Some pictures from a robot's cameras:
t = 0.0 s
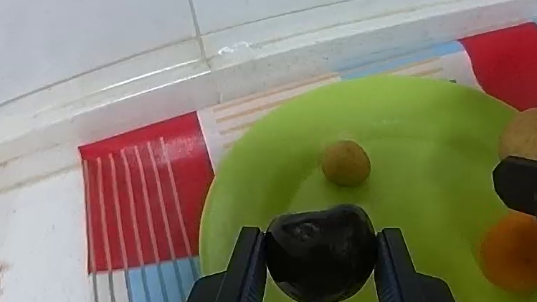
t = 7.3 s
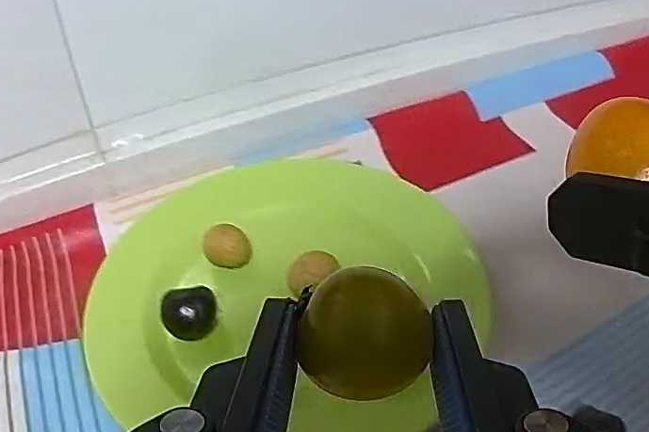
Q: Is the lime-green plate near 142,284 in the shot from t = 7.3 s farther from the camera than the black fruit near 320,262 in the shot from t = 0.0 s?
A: yes
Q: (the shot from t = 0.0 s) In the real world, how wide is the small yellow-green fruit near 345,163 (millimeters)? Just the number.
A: 29
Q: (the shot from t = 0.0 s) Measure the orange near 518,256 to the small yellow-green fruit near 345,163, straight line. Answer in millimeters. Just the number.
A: 106
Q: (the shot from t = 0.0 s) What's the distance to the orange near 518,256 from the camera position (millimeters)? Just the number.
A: 182
